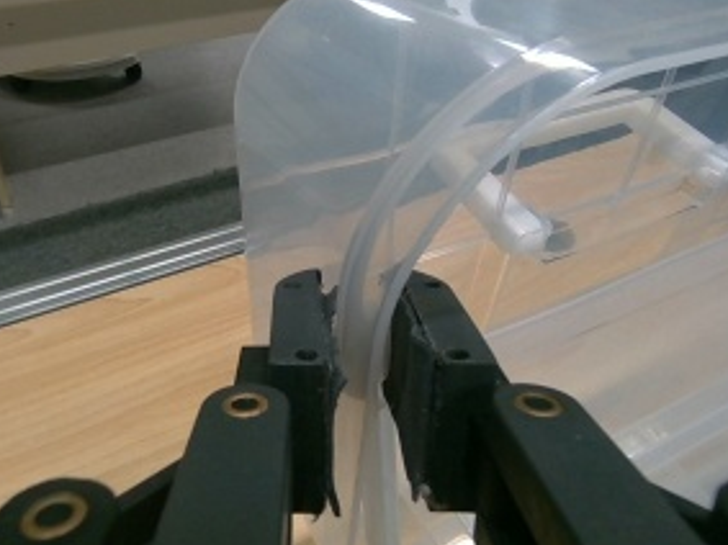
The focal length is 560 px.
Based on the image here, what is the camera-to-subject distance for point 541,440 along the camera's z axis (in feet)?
0.22

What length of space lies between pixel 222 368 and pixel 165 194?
43.42 inches

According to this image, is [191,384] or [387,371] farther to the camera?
[191,384]

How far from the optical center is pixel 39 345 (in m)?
0.36

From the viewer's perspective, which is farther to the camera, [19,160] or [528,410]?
[19,160]

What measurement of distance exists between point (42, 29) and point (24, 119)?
54.3 centimetres

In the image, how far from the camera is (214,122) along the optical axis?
5.216 feet

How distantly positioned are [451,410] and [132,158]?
5.012 ft

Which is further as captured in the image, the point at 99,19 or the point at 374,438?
the point at 99,19

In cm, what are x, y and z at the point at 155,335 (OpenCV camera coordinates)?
(-14.6, 4.4, 37.6)

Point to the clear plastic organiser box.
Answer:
[549, 235]

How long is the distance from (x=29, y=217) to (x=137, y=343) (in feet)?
3.58

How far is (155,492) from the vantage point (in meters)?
0.06

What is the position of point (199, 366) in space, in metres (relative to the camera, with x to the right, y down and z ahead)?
(-0.111, 0.063, 0.364)

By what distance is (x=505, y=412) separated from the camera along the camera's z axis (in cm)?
7.1

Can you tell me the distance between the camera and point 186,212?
1.33 metres

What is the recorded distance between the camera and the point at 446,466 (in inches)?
3.21

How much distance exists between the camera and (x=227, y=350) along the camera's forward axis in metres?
0.38
